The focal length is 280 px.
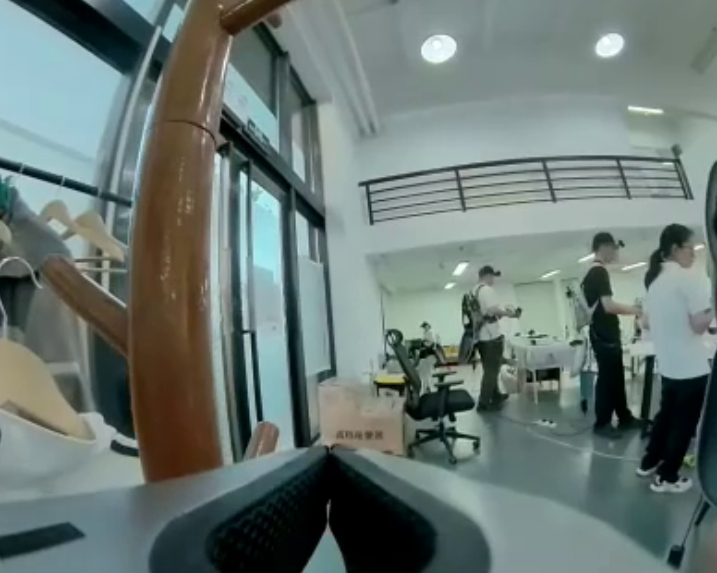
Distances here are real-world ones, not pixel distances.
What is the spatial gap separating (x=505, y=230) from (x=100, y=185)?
4602 millimetres

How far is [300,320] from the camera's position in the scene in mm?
2395

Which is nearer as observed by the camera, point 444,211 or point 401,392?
point 401,392

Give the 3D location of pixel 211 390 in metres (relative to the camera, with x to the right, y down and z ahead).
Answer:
(-0.058, 0.041, 0.097)

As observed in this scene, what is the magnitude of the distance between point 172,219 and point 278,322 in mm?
2132

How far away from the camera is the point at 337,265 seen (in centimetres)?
339.2

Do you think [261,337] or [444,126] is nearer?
[261,337]

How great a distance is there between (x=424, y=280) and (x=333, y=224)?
246.3 centimetres

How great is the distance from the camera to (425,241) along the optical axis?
4301 mm

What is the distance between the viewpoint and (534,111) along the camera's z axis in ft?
13.671

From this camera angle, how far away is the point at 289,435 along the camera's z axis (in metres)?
2.063

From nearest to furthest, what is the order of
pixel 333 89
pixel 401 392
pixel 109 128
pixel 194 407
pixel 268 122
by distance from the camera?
pixel 194 407
pixel 109 128
pixel 268 122
pixel 401 392
pixel 333 89

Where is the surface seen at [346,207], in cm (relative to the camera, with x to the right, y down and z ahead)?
(-14.8, -102.5, 358.7)

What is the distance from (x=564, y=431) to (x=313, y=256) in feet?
10.541

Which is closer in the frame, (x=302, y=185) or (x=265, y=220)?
(x=265, y=220)

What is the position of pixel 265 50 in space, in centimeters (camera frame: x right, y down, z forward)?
(-101.2, -275.0, 261.6)

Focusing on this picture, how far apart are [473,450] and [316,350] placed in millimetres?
1782

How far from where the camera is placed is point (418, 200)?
14.664 feet

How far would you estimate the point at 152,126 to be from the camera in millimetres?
96

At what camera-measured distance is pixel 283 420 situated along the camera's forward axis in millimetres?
1999

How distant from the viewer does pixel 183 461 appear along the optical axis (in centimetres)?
8.6

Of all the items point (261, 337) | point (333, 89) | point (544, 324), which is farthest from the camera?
point (544, 324)

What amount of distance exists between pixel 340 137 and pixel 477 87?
2.656m
